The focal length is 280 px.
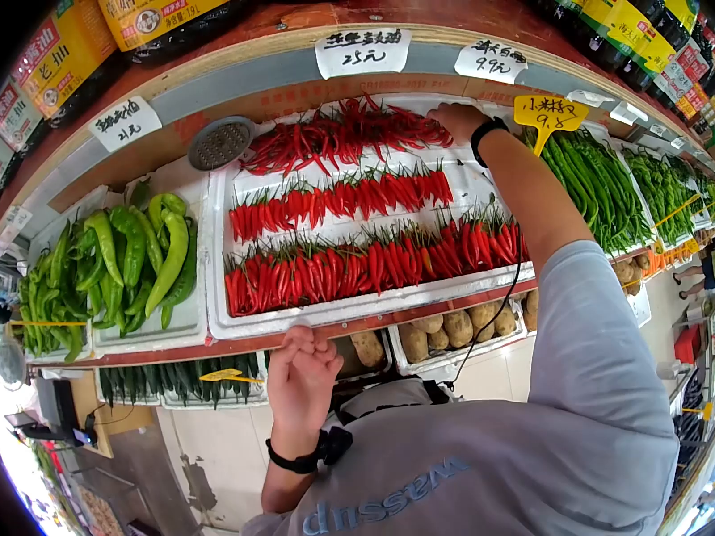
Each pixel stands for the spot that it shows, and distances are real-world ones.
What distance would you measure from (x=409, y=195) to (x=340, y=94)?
272 millimetres

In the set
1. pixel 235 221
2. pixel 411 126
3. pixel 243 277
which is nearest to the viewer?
pixel 243 277

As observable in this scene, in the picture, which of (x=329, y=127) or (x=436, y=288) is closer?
(x=436, y=288)

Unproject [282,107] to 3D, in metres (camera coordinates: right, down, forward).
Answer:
(-0.163, -0.337, 0.495)

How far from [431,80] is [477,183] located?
0.830ft

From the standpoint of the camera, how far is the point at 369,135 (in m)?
0.51

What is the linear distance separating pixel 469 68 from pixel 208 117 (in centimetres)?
54.8

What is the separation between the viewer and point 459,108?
0.44m

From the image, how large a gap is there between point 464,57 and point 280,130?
43.5 cm

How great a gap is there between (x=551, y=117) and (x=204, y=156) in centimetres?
59.2

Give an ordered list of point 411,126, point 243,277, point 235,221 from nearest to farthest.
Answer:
point 243,277 → point 235,221 → point 411,126

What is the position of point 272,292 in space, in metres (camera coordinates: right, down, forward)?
(-0.128, 0.036, 0.403)

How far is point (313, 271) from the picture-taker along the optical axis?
402 millimetres

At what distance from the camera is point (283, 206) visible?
473mm

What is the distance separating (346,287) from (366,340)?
1.255ft

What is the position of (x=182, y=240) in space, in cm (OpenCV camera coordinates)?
(-30.6, -5.0, 40.9)

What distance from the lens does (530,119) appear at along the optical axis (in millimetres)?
284

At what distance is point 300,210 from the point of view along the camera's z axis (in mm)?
473

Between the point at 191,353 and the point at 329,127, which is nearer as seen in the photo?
the point at 191,353

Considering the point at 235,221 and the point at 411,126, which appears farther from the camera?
the point at 411,126

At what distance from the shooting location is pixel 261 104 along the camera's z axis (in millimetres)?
470

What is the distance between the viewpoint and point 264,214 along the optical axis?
462 millimetres

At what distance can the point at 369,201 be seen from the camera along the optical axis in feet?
1.57
